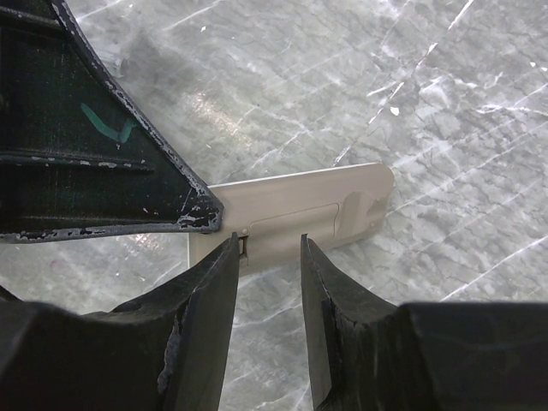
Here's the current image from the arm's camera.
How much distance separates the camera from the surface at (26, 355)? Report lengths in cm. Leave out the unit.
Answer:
3
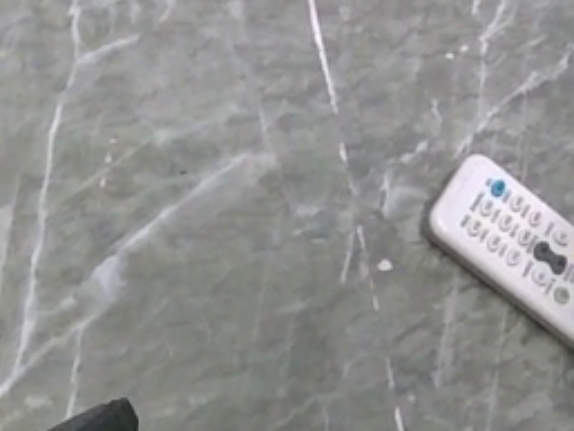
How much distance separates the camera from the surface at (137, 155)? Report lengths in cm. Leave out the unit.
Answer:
39
